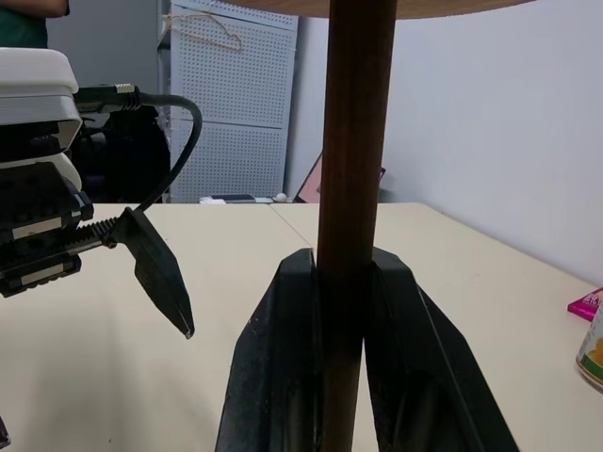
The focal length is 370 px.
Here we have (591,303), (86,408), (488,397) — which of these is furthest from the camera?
(591,303)

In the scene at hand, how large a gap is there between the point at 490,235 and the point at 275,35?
0.814 metres

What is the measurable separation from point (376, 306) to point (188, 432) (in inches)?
8.34

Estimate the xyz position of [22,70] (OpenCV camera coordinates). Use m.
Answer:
(-0.090, -0.051, 0.120)

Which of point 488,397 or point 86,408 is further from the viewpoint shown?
point 86,408

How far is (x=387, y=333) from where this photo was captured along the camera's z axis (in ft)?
0.219

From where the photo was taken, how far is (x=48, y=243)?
0.159 m

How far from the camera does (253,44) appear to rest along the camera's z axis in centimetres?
106.9

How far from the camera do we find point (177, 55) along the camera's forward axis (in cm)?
100.4

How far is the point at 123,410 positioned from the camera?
242 mm

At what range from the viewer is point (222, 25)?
1018mm

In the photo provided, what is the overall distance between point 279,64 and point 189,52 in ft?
0.863

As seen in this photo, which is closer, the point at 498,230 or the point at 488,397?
the point at 488,397

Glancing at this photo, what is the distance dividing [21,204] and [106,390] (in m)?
0.179

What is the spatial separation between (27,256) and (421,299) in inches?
6.41

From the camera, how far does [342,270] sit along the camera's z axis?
79mm

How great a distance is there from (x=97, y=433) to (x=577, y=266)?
2.144ft

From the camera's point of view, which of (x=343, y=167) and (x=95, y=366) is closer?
(x=343, y=167)

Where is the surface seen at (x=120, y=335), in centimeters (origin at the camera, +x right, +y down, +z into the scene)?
(-14.6, 9.1, 30.6)

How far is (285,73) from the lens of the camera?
1.135 metres

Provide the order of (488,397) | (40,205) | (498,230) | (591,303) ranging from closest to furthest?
(488,397) → (40,205) → (591,303) → (498,230)

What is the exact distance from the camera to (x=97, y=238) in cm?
17.3

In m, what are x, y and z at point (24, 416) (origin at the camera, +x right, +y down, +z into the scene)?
(-0.170, 0.119, 0.230)
